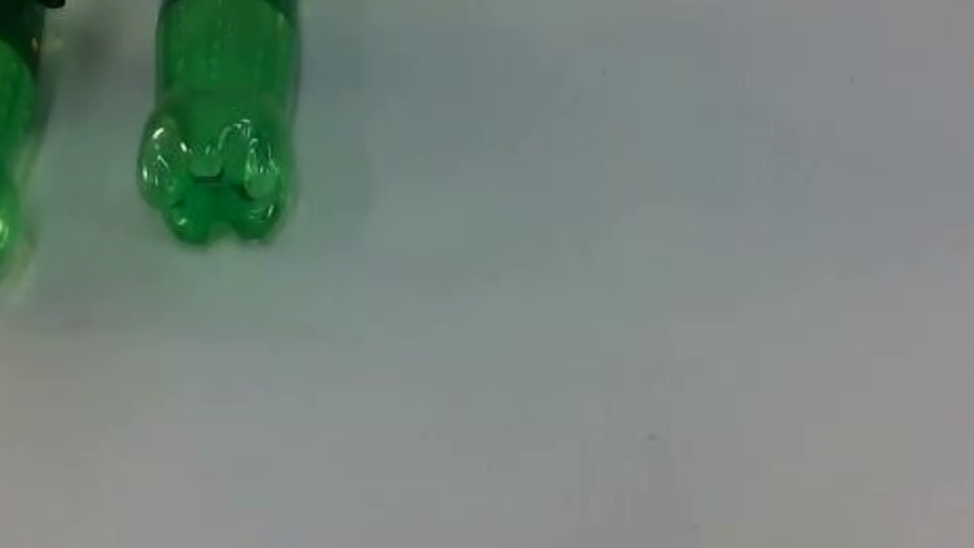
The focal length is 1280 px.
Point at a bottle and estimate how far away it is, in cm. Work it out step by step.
Position in the image: (215, 152)
Edge pixels: (156, 38), (297, 44)
Span in the image = √((297 - 156)² + (44 - 38)²) = 141 px
Real span ≈ 5.9 cm
Depth = focal length · real span / span in the image = 1280 · 5.9 / 141 = 53.6 cm
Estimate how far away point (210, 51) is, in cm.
51.9
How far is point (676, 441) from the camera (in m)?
0.453
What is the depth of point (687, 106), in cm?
56.7
